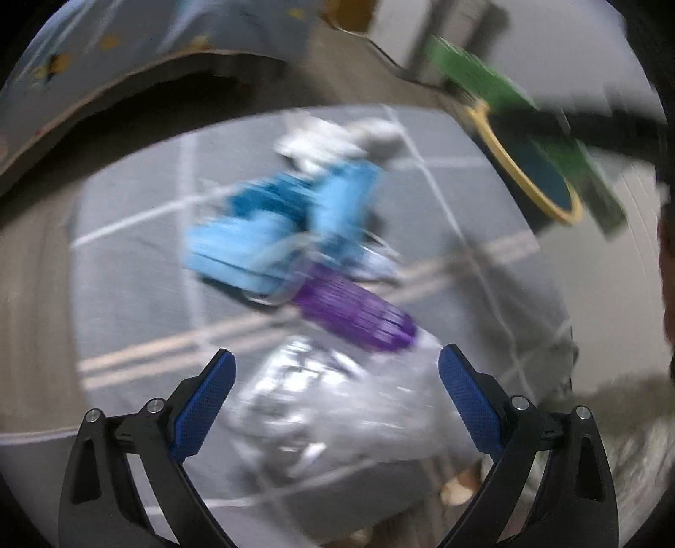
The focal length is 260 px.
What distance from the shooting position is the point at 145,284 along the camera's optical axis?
6.50 inches

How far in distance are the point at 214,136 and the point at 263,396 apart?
253mm

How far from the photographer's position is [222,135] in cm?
22.5

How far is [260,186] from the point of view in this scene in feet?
0.601

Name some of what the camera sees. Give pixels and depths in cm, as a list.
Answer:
- bin (498, 143): 27.2 cm

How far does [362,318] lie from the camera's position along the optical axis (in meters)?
0.164

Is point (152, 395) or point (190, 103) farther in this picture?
point (190, 103)

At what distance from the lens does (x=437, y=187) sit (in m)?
0.257

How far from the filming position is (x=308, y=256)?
17.4 centimetres

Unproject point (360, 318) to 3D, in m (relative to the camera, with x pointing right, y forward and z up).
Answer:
(0.014, 0.165, -0.025)

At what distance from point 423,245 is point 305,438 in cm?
18.9

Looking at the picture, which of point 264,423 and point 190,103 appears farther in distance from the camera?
point 190,103

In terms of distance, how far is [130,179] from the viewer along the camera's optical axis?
0.615 ft

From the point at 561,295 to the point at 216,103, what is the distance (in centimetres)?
110.8

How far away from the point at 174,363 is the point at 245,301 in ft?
0.237

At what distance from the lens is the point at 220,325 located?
0.560ft

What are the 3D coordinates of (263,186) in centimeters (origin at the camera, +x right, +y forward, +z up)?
(-5.8, 18.6, 7.1)

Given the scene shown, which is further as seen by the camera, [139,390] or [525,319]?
[525,319]
